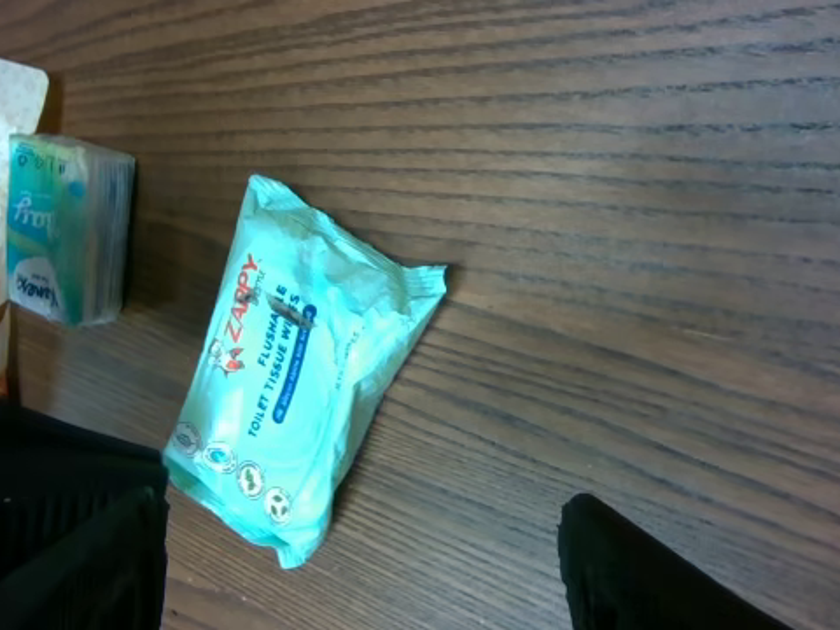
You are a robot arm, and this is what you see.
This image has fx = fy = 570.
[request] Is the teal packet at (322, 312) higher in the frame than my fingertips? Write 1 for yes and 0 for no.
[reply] 1
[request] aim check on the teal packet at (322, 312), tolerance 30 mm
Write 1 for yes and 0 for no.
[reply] 1
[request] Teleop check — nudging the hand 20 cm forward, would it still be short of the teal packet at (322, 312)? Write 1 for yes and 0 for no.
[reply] 0
